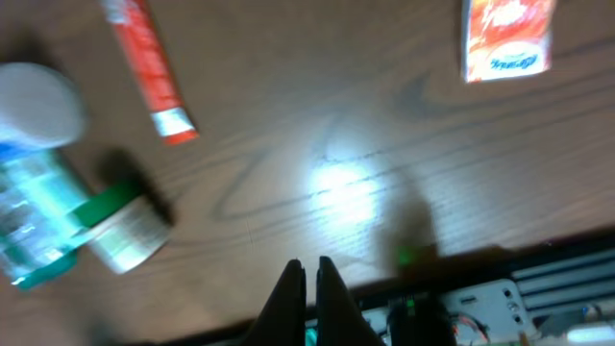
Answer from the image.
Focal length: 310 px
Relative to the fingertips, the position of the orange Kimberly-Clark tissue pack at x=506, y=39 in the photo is higher.
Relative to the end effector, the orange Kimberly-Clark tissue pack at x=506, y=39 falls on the right.
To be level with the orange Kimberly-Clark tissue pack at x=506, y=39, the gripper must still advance 0.156m.
